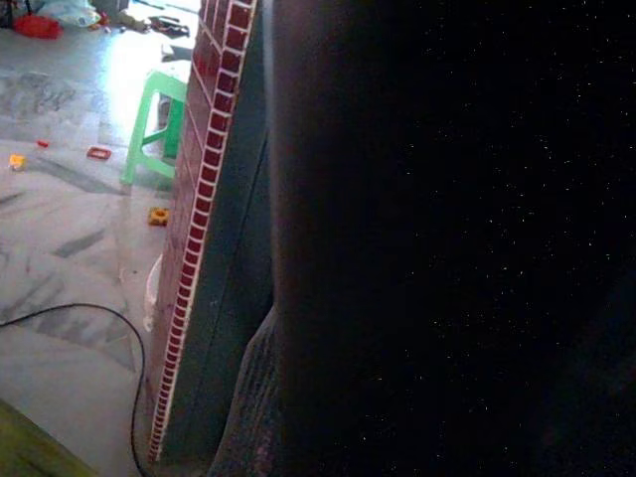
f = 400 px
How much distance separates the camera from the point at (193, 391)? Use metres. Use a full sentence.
From where the picture was taken, the point at (193, 391) is about 0.644 m away.
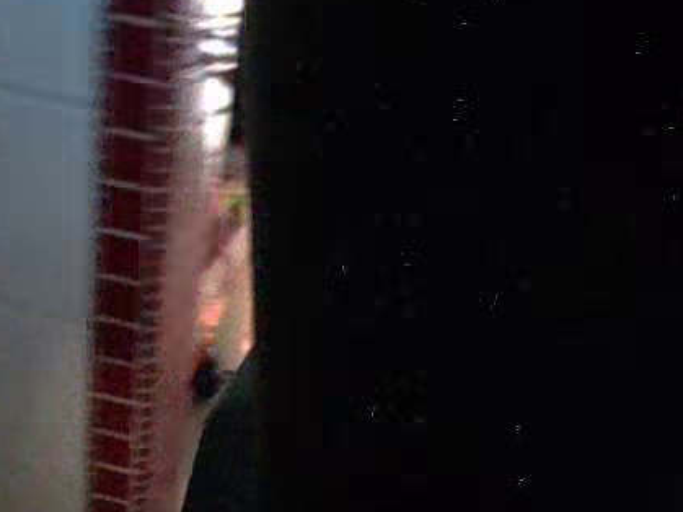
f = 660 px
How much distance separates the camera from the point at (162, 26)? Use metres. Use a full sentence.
From where the picture was taken, the point at (162, 26) is about 0.542 m away.
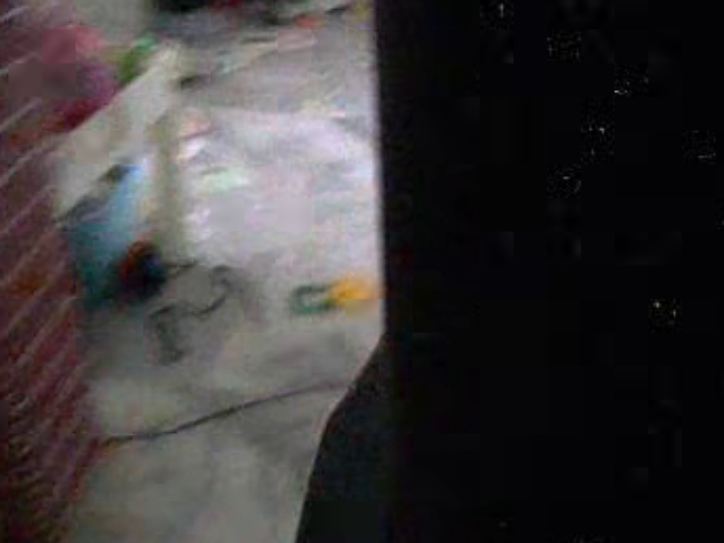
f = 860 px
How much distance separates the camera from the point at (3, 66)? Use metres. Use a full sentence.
From where the picture was taken, the point at (3, 66) is about 0.884 m away.
